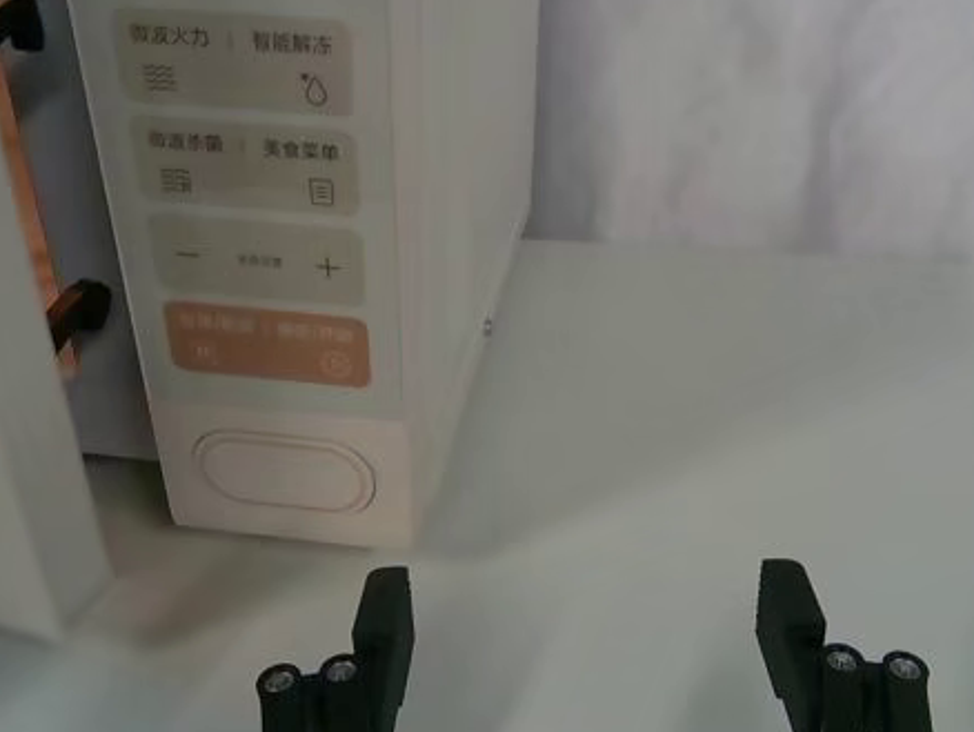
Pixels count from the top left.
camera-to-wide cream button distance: 27 cm
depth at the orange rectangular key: 24 cm
